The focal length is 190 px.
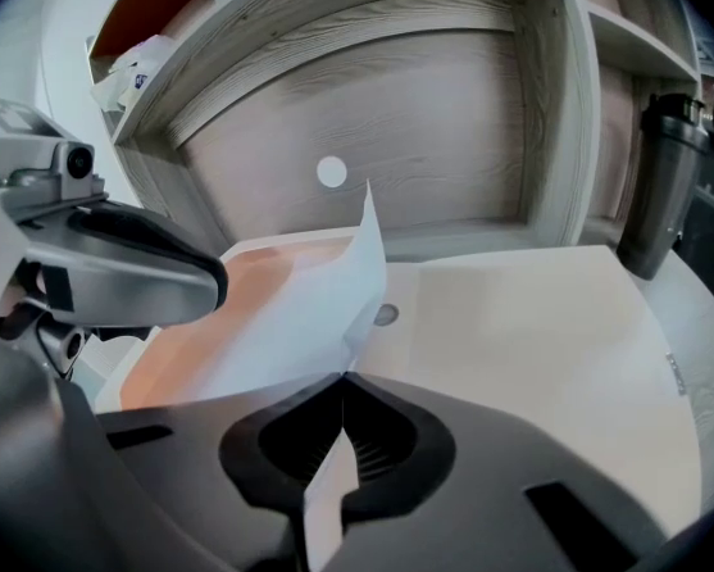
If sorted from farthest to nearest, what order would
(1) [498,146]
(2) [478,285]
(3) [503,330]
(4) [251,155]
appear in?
(4) [251,155]
(1) [498,146]
(2) [478,285]
(3) [503,330]

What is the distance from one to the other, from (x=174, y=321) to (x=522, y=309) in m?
0.232

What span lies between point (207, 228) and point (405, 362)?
475 mm

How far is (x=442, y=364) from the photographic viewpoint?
13.6 cm

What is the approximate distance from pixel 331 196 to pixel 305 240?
129mm

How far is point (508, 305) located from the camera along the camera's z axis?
5.81 inches

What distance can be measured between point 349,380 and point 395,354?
0.218ft

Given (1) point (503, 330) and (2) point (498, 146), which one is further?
(2) point (498, 146)

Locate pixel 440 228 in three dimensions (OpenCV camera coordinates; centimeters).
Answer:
(13.4, -9.0, 29.0)

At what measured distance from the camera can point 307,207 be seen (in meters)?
0.329

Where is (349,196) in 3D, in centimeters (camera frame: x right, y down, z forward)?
(-1.2, -14.9, 30.5)

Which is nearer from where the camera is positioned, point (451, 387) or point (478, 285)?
point (451, 387)

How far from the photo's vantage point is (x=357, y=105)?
8.15 inches

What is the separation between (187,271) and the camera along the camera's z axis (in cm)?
6.0

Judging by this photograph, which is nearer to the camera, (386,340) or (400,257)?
(386,340)

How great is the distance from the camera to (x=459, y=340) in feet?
0.474

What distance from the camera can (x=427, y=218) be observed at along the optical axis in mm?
307

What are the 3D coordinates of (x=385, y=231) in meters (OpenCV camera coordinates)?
(0.049, -0.095, 0.327)

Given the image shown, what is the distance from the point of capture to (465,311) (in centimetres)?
16.1

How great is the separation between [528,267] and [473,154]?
0.593 feet

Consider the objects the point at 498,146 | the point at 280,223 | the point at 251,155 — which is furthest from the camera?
the point at 280,223

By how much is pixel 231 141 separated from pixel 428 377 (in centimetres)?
44.1

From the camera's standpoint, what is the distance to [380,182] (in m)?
0.280
